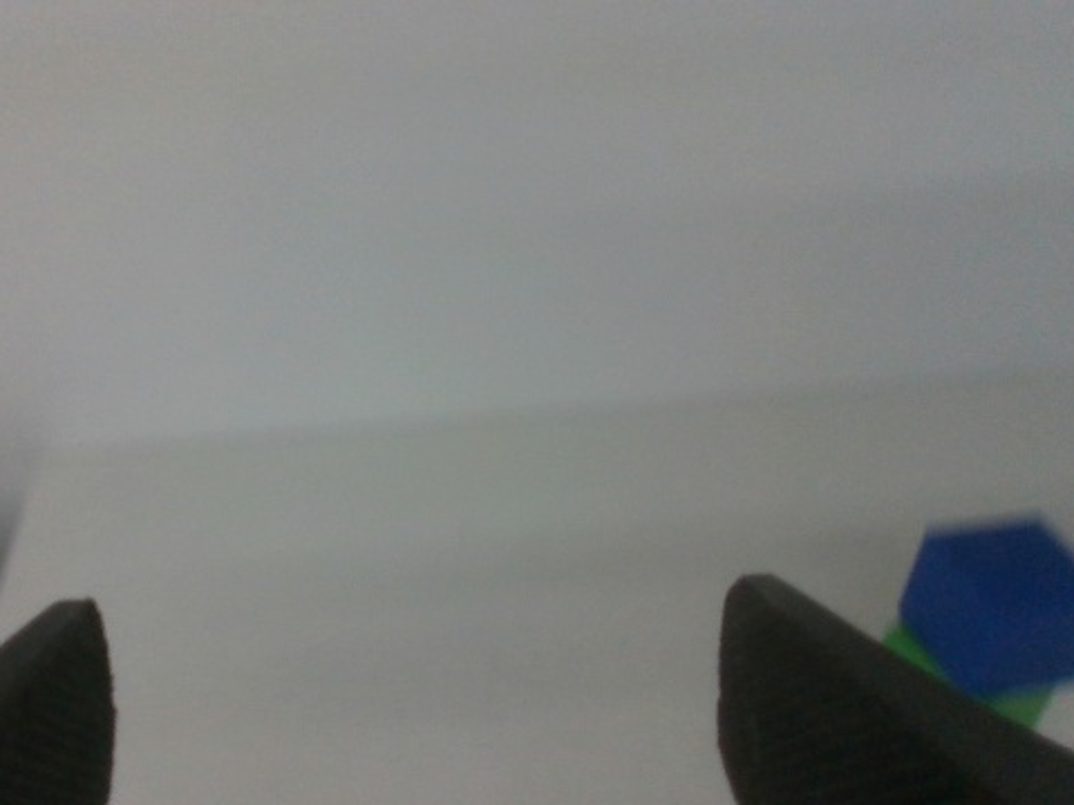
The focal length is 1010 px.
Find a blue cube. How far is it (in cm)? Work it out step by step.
Pixel: (1003, 600)
Edges: (992, 525), (1013, 689)
Size in pixels = √((1013 - 992)² + (689 - 525)²) = 165 px
Physical size ≈ 6.3 cm
Distance = focal length × physical size / size in pixels = 1010 × 6.3 / 165 = 38.6 cm
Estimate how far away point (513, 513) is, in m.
0.655
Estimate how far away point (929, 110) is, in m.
0.625
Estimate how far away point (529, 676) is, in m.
0.547
